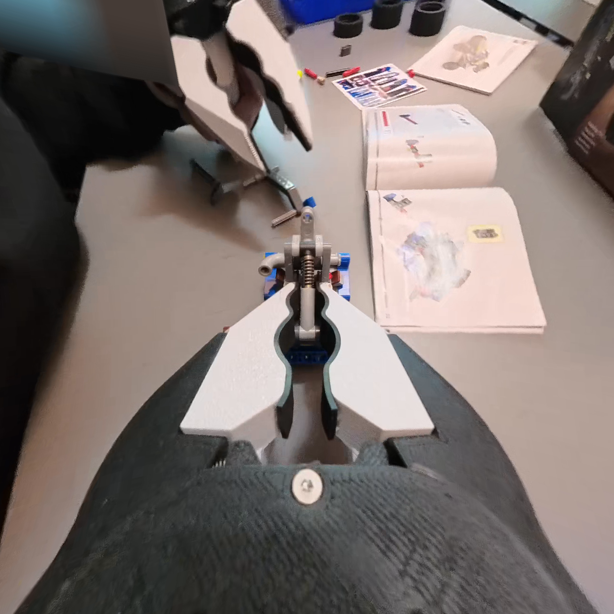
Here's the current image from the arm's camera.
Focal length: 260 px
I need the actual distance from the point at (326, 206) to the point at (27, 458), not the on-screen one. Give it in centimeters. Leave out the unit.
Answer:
27
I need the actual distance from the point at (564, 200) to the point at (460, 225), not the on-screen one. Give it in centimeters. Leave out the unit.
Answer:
10
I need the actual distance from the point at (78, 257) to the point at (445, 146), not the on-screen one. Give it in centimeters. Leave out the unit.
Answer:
33
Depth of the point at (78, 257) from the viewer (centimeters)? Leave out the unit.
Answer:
22
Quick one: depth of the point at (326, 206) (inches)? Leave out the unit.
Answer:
9
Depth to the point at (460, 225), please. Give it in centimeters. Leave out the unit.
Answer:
19
